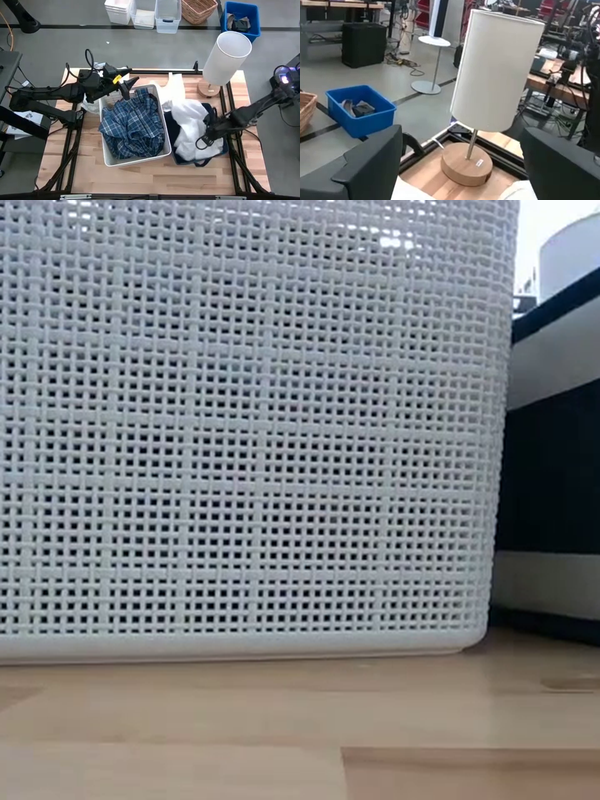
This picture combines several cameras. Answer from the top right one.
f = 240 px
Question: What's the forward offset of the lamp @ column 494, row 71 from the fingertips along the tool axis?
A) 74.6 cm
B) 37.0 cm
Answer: B

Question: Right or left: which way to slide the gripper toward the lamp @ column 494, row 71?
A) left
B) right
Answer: B

